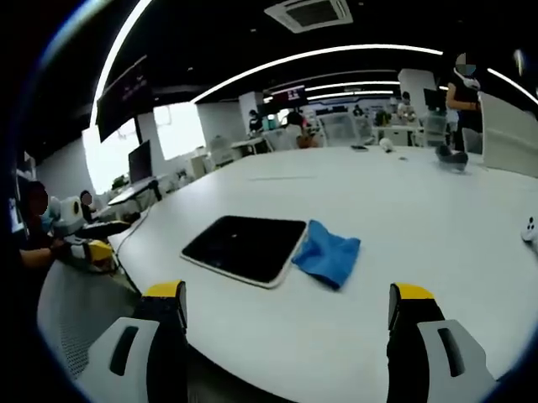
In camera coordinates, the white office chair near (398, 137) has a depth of 2223 mm.
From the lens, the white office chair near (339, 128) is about 1683 mm away.
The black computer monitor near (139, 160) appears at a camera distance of 835 mm.
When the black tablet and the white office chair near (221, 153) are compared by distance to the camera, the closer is the black tablet.
